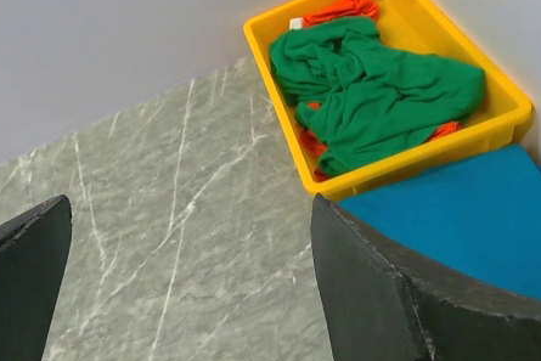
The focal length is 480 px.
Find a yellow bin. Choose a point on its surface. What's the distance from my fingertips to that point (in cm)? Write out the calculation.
Where the fingertips would meet: pixel (188, 209), depth ~ 14.9 cm
Yellow bin: pixel (412, 24), depth ~ 70.0 cm
Forward = object depth - fingertip depth = 70.0 - 14.9 = 55.1 cm
Right of the fingertips ~ 31.1 cm
Down from the fingertips ~ -20.3 cm
Straight-line distance = sqrt(forward**2 + right**2 + down**2) = sqrt(55.1**2 + 31.1**2 + (-20.3)**2) = 66.4 cm
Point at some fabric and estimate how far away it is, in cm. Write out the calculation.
Pixel: (350, 5)
Edge pixels: (314, 12), (378, 6)
Span in pixels = sqrt((378 - 314)**2 + (12 - 6)**2) = 64 px
Actual span ~ 10.0 cm
Depth = focal length * actual span / span in pixels = 480 * 10.0 / 64 = 75.0 cm
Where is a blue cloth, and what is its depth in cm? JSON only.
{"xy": [491, 215], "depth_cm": 47.2}
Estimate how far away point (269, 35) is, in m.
0.784
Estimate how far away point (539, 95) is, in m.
0.474
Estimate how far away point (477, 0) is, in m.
0.529
